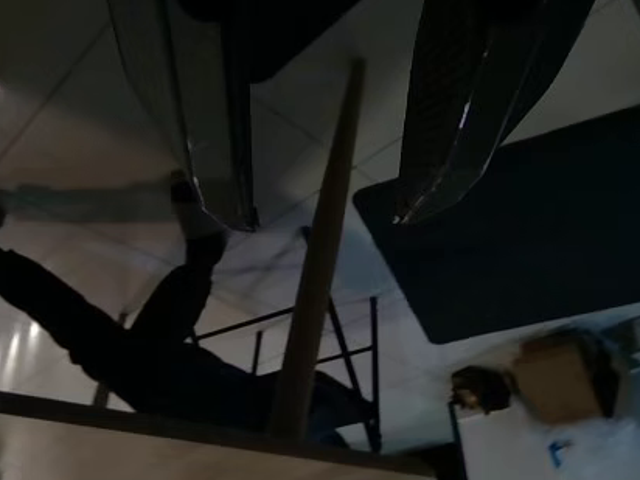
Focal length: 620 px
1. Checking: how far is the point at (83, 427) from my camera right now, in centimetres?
47.1cm
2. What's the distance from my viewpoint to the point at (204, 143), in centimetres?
7.9cm
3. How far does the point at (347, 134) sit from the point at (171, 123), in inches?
36.7in
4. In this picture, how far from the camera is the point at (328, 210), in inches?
35.6in
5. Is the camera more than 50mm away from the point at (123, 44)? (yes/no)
Yes
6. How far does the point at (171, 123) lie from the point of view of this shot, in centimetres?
7.7cm
